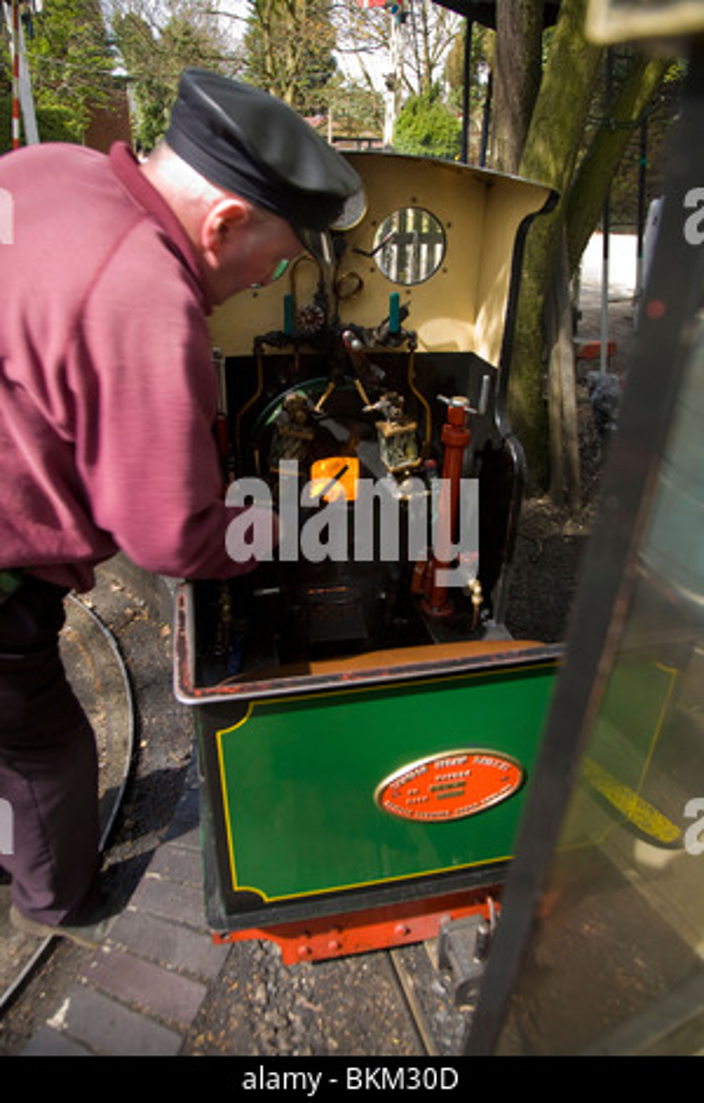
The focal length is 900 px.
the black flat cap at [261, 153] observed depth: 96.4 centimetres
